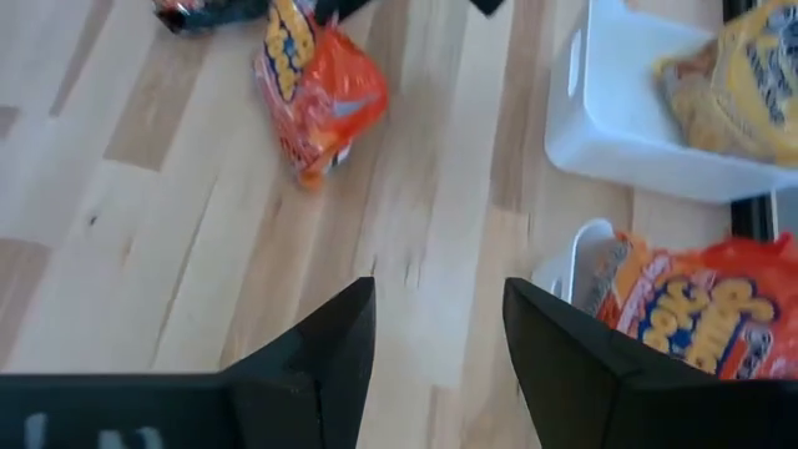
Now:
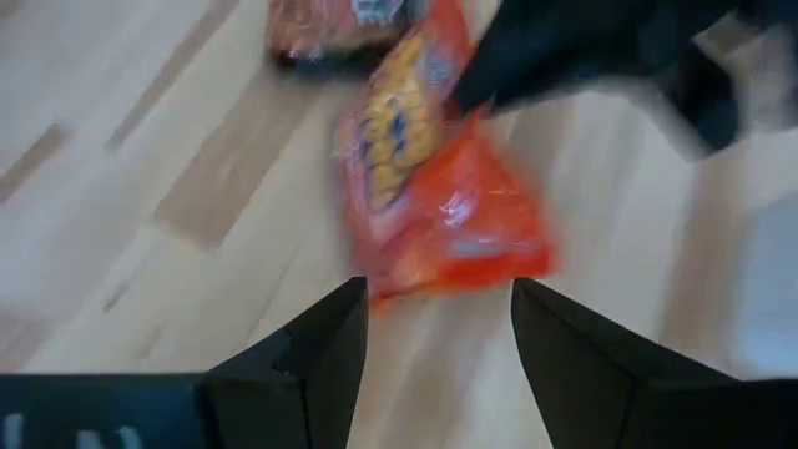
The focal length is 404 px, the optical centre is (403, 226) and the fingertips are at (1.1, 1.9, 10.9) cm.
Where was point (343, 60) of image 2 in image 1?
[220, 8]
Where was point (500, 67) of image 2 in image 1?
out of view
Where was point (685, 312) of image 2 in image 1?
[511, 145]
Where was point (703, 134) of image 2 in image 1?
[479, 5]
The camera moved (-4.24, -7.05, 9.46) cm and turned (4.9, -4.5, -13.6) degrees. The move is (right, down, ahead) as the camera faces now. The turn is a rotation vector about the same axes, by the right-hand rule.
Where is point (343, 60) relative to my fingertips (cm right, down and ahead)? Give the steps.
Same point in image 1: (220, 8)
Lens distortion: small, but there's too little parallax to triangulate reliably
Depth by eye ~ 26.7 cm
Right of the camera = (x - centre x) * depth / focal length = (343 - 403) * 26.7 / 404 = -4.0 cm
Down from the camera = (y - centre y) * depth / focal length = (60 - 226) * 26.7 / 404 = -11.0 cm
From the fingertips = (right, down, depth) - fingertips = (-4.0, -11.0, 26.7) - (1.1, 1.9, 10.9) = (-5.1, -12.9, 15.8) cm
If I closed now, would that point be between the fingertips? no
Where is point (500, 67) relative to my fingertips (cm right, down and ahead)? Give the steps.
Same point in image 1: out of view, so can't triangulate
Depth by eye ~ 16.6 cm
Right of the camera = (x - centre x) * depth / focal length = (500 - 403) * 16.6 / 404 = 4.0 cm
Down from the camera = (y - centre y) * depth / focal length = (67 - 226) * 16.6 / 404 = -6.5 cm
From the fingertips = (right, down, depth) - fingertips = (4.0, -6.5, 16.6) - (1.1, 1.9, 10.9) = (2.9, -8.4, 5.7) cm
If I closed now, would that point be between the fingertips? no
